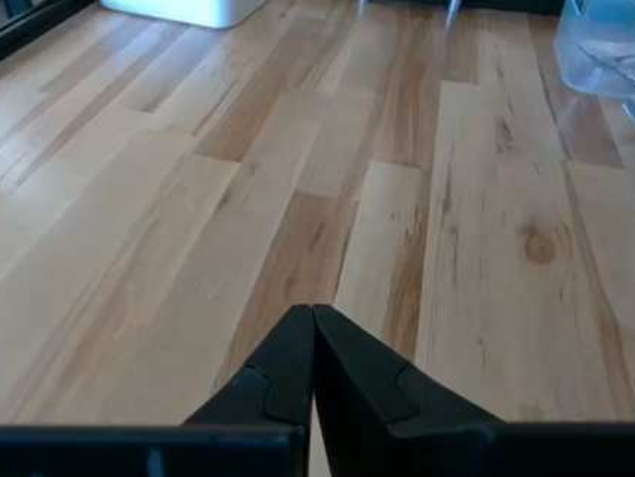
What's the range from the camera to point x=506, y=276?
a) 281 millimeters b) 167 millimeters

a) 281 millimeters

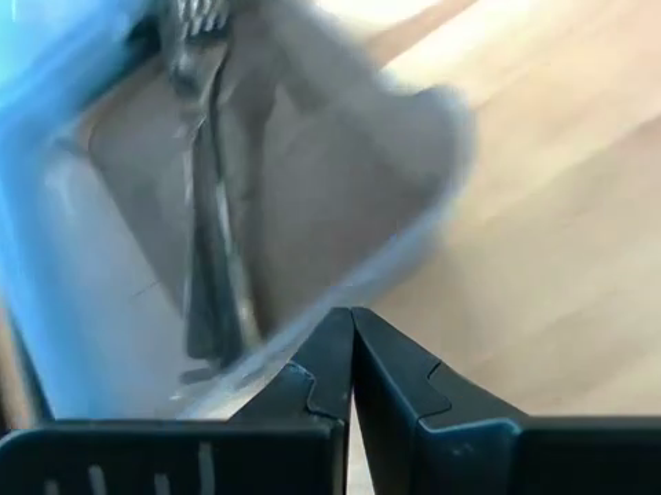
What's the range from the camera to point x=452, y=81?
a) 111 millimeters b) 200 millimeters

b) 200 millimeters

